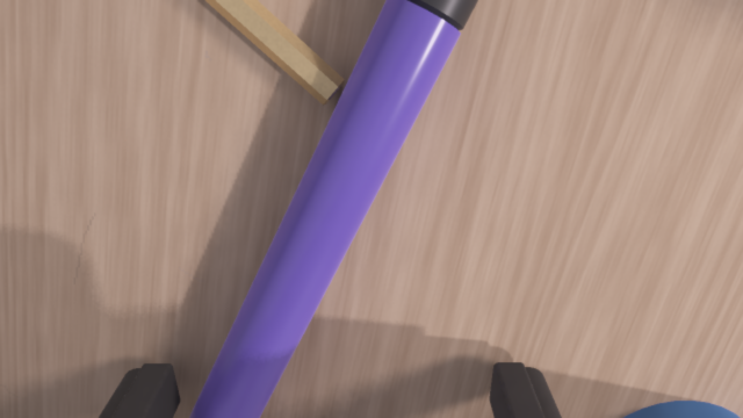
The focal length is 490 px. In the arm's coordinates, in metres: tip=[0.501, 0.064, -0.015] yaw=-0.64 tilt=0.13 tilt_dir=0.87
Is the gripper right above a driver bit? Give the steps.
Driver bit: at (281, 47)
Where the gripper would land: (335, 369)
Error right in the image ≈ -0.008 m
Error up in the image ≈ 0.078 m
Image right, in the arm's axes = (cos(yaw), sin(yaw)) = (cos(-0.64), sin(-0.64)) = (0.802, -0.597)
Image up, in the arm's axes = (-sin(yaw), cos(yaw)) = (0.597, 0.802)
Move = error right × image right + error up × image up = -0.008 × (0.802, -0.597) + 0.078 × (0.597, 0.802) = (0.040, 0.067) m
New position = tip + move = (0.501, 0.064) + (0.040, 0.067) = (0.541, 0.131) m
Length of the move = √(0.040² + 0.067²) = 0.078 m
Lined up (within 0.02 m)? 0.078 ≥ 0.02, so no
